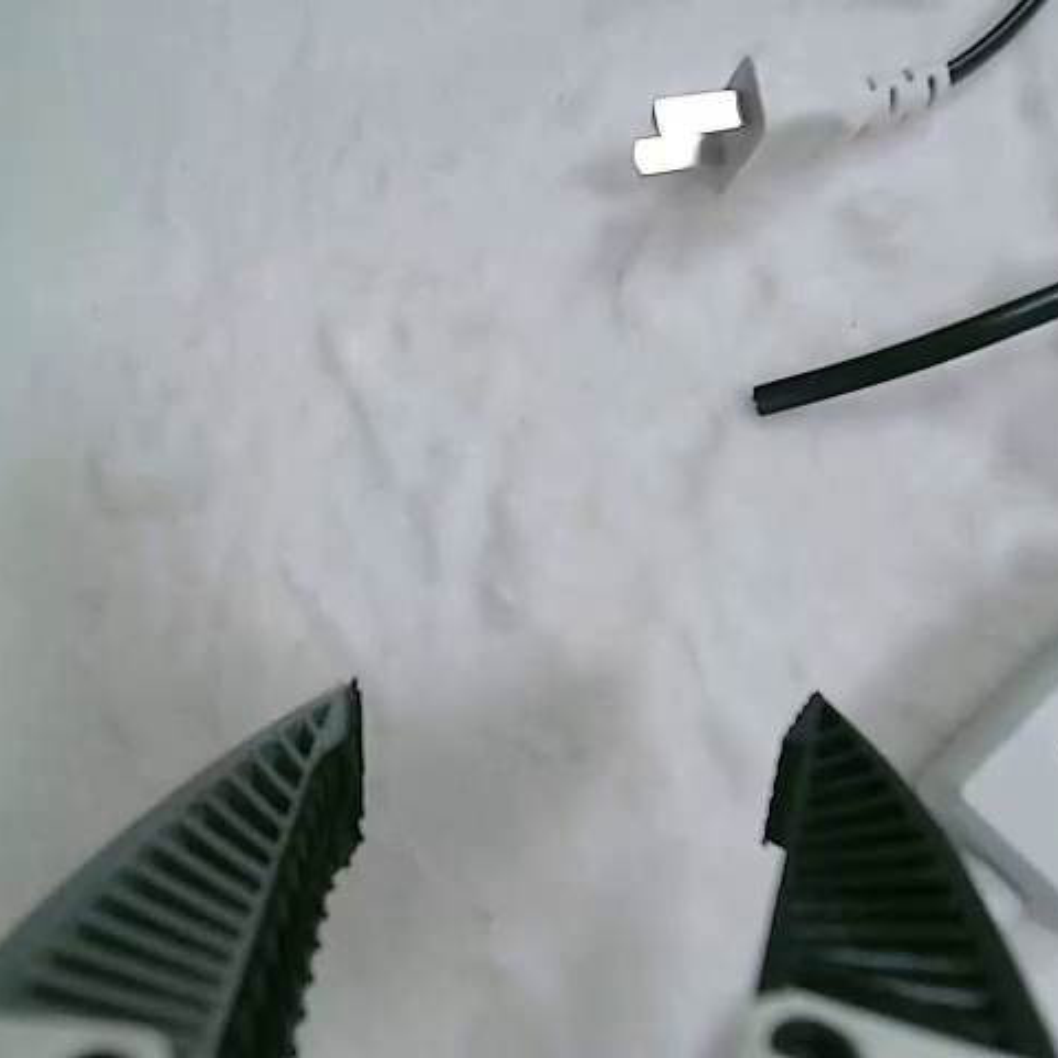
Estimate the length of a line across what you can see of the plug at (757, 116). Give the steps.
Actual size ≈ 4.8 cm
Edges: (634, 148), (944, 68)
Size in pixels = √((944 - 634)² + (148 - 68)²) = 320 px
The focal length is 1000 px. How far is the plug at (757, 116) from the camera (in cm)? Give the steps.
Depth = focal length × actual size / size in pixels = 1000 × 4.8 / 320 = 15.0 cm
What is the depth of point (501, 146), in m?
0.174
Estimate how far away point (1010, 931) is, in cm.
13.1
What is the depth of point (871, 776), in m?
0.106
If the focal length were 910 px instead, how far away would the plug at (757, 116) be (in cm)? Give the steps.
Depth = focal length × actual size / size in pixels = 910 × 4.8 / 320 = 13.7 cm
